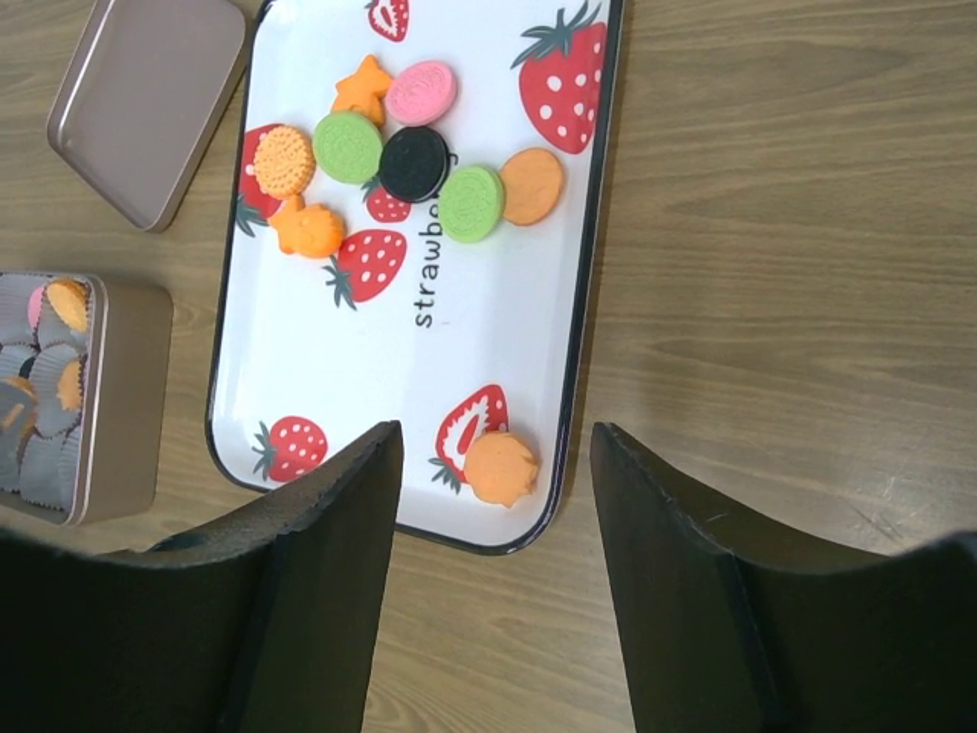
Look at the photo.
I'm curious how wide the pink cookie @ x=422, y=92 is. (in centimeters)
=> Somewhere near 4.3 cm.
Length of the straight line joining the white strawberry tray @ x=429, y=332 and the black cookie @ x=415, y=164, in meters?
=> Straight line: 0.101 m.
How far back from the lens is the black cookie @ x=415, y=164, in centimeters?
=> The black cookie @ x=415, y=164 sits about 35.7 cm away.
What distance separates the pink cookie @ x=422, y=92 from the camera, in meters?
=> The depth is 0.356 m.
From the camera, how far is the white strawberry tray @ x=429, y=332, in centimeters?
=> Roughly 36.2 cm from the viewpoint.
